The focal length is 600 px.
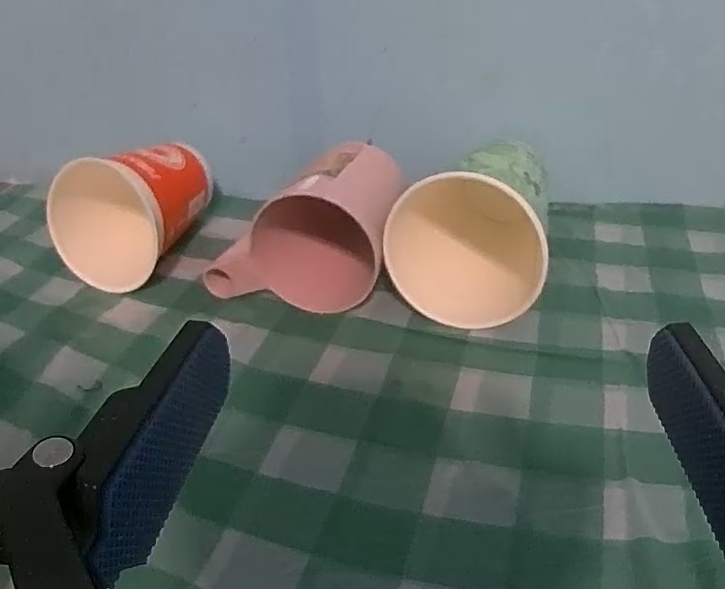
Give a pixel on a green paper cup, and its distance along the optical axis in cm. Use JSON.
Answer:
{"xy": [475, 238], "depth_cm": 37.9}

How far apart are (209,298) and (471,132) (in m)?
0.216

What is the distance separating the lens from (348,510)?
22.9cm

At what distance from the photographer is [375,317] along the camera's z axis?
1.100 ft

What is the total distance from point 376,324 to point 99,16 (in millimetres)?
342

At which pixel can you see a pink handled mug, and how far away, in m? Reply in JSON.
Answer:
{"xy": [325, 238], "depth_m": 0.365}

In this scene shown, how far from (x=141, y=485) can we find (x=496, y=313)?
26.1cm

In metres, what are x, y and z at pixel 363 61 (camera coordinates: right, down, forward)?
(-0.001, -0.164, 0.402)

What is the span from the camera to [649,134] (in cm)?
38.4

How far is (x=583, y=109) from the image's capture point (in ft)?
1.268

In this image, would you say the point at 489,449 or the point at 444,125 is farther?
the point at 444,125

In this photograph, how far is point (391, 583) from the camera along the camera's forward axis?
19.9cm

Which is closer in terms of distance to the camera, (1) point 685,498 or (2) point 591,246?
(1) point 685,498

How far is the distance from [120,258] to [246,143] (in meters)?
0.140

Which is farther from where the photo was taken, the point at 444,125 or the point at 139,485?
the point at 444,125

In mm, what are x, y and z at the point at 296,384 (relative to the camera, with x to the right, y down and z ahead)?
(-33, 44, 292)

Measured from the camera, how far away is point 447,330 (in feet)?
1.050

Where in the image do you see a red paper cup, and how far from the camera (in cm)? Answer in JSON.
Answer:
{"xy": [126, 219], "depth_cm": 41.9}

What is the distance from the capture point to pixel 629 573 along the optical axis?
18.6 centimetres

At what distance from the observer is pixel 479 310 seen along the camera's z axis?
1.073ft
